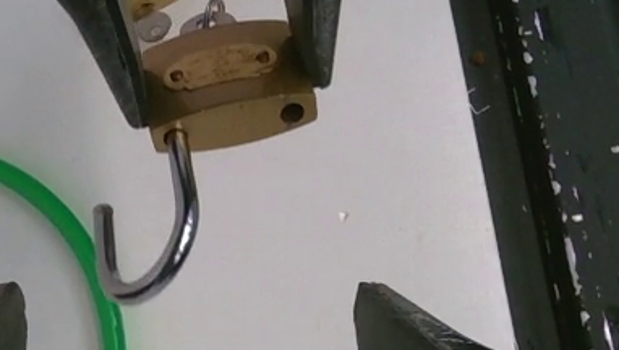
[request] Estimate the distance between the camera and the padlock at (229, 93). [millimetres]
[reply] 154 mm
[request] Distance between the surface at (587, 198) and the padlock at (229, 93) please
[millimetres]
[reply] 251 mm
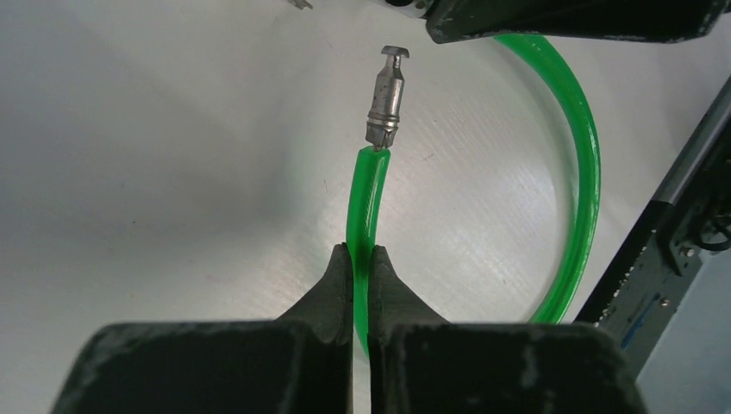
[request] Estimate the distance between the camera and the surface at (167, 171). [millimetres]
[reply] 134 mm
[request] Distance between the surface at (59, 119) and the surface at (346, 268) please
[millimetres]
[reply] 103 mm
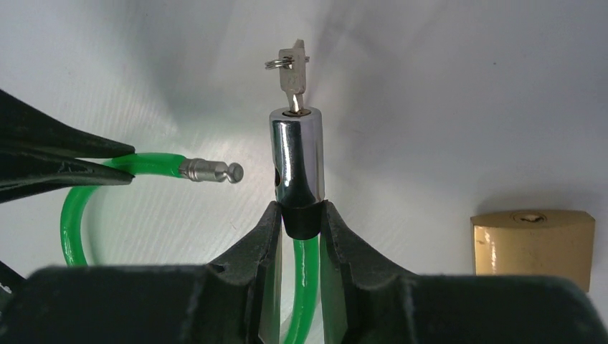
[request] Estimate the distance between the camera and the key at (292, 72). [millimetres]
[reply] 119 mm
[request] Distance between the chrome lock barrel at (295, 158) and the key at (292, 72) please
[millimetres]
[reply] 34 mm
